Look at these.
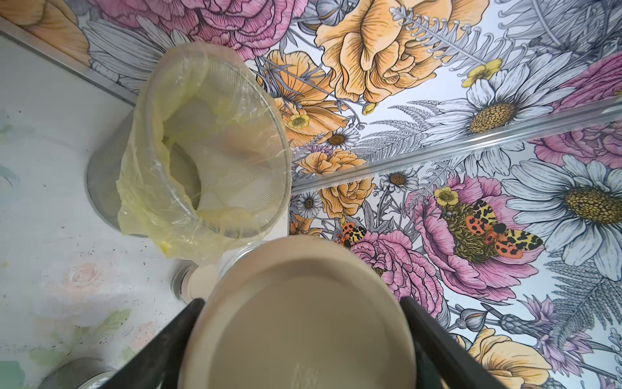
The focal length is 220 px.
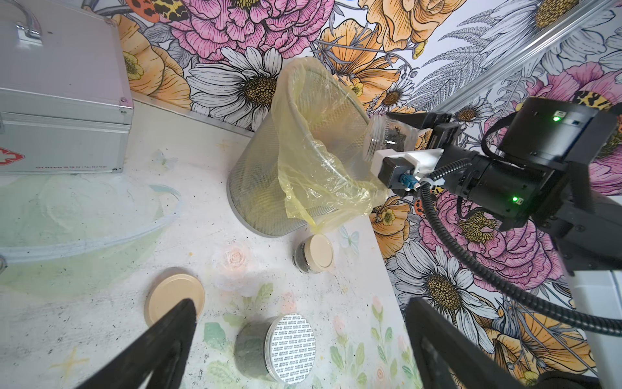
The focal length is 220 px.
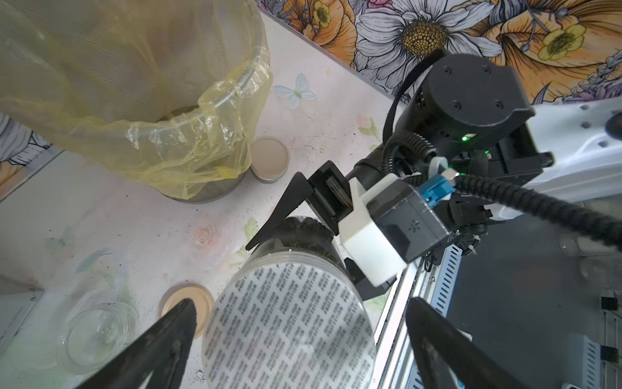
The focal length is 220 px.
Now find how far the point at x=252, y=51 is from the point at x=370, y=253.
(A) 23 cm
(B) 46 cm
(A) 23 cm
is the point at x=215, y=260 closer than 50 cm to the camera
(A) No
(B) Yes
(B) Yes
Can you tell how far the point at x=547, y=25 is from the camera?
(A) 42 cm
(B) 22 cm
(A) 42 cm
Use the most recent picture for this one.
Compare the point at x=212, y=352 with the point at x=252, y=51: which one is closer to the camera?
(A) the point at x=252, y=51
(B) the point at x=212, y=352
(B) the point at x=212, y=352
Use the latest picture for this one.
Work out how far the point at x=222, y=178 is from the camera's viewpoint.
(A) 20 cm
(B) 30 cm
(B) 30 cm
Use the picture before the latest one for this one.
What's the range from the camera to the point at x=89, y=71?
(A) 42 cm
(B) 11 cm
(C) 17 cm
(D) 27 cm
(D) 27 cm
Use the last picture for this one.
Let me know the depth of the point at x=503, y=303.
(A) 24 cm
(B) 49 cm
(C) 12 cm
(B) 49 cm
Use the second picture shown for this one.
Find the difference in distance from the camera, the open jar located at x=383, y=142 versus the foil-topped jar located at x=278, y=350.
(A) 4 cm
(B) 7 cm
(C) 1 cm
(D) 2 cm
(B) 7 cm
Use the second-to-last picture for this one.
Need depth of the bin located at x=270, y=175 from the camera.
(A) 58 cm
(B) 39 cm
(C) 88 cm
(B) 39 cm
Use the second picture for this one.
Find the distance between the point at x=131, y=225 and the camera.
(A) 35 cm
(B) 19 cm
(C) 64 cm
(A) 35 cm
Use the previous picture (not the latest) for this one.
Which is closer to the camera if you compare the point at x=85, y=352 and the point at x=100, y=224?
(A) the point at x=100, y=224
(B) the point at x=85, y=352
(B) the point at x=85, y=352
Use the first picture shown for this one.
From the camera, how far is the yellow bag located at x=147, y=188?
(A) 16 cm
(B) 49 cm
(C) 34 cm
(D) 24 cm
(D) 24 cm
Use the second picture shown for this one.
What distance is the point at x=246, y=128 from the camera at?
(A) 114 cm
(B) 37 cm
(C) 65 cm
(C) 65 cm
